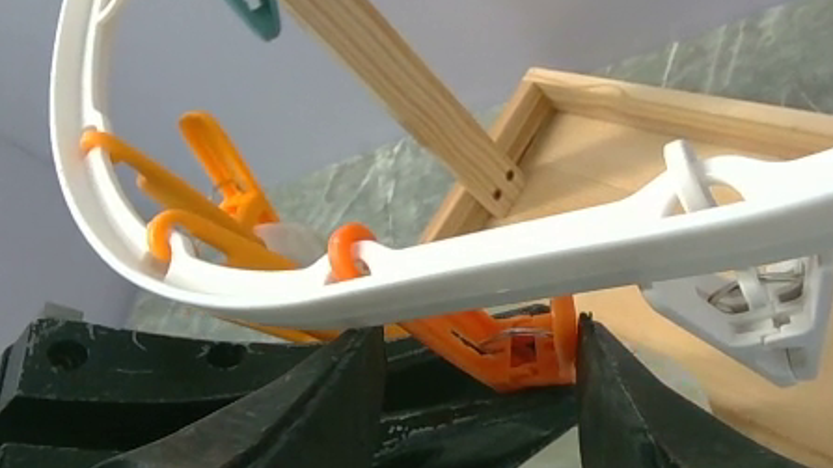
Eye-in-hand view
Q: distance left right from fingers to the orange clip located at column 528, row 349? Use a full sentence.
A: The off-center distance of the orange clip located at column 528, row 349 from the gripper centerline is 1.1cm to the right.
